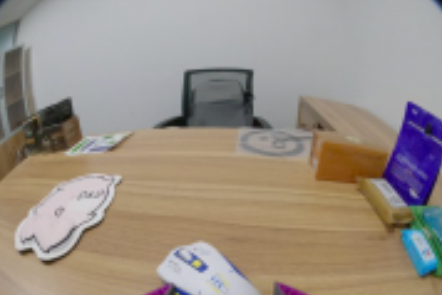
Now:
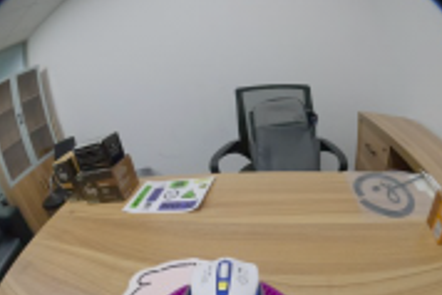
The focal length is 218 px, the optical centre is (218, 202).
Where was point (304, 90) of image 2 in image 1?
[247, 74]
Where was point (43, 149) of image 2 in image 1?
[16, 122]
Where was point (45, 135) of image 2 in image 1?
[20, 108]
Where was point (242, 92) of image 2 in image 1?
[190, 75]
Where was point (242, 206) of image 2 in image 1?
[143, 147]
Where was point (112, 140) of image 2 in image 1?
[66, 102]
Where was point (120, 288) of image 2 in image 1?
[46, 194]
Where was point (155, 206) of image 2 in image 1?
[86, 150]
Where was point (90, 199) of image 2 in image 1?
[45, 150]
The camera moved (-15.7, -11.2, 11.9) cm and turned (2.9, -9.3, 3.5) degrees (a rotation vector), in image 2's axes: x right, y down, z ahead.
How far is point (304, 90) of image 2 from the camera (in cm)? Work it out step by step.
In image 1: (247, 74)
Lens distortion: too large to triangulate
Depth by eye ≈ 99.3 cm
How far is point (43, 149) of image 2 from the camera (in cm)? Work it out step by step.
In image 1: (16, 122)
Lens distortion: too large to triangulate
Depth by eye ≈ 170.1 cm
